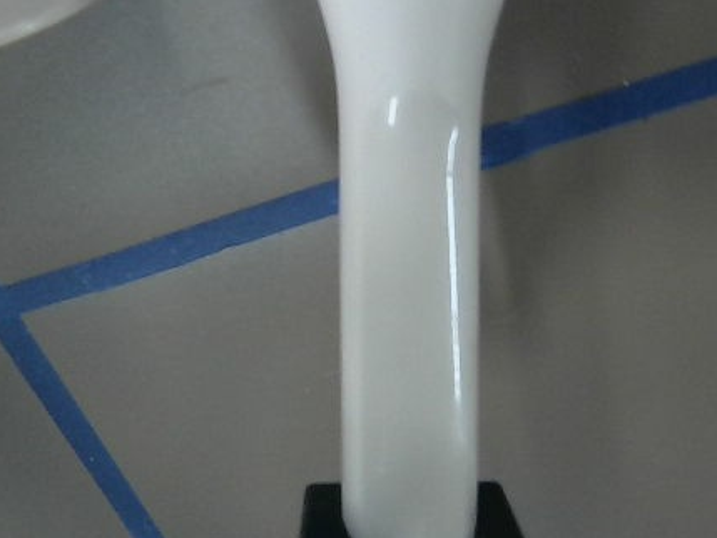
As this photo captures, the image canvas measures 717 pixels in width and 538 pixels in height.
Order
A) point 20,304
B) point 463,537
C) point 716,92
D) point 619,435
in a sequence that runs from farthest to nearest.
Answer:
1. point 619,435
2. point 20,304
3. point 716,92
4. point 463,537

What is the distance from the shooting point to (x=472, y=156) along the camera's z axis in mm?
132

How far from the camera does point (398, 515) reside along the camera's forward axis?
0.132 metres

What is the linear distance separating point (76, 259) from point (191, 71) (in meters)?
0.065

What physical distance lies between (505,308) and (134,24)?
0.413 feet

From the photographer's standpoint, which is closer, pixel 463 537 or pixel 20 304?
pixel 463 537

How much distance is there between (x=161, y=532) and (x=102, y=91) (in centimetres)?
15.8

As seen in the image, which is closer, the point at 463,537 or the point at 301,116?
the point at 463,537

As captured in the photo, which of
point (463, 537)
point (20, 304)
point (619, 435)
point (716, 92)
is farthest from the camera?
point (619, 435)

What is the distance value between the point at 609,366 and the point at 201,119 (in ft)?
0.460

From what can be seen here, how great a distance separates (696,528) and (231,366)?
0.172 m

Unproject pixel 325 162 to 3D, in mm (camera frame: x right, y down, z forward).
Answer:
(-9, -28, 200)

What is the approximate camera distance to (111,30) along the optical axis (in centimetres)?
18.1

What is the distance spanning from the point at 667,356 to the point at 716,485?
0.061 metres

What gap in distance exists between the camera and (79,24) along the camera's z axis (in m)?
0.180

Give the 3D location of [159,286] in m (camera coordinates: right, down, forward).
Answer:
(-0.056, 0.005, 0.218)

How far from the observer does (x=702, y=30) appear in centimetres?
18.4

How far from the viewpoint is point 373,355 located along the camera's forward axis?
0.131 m

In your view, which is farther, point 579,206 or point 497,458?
point 497,458

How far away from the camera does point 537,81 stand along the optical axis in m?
0.190

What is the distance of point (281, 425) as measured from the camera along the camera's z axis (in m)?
0.246

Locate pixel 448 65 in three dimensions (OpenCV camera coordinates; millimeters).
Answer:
(15, -33, 126)

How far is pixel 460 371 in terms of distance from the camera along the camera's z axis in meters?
0.132
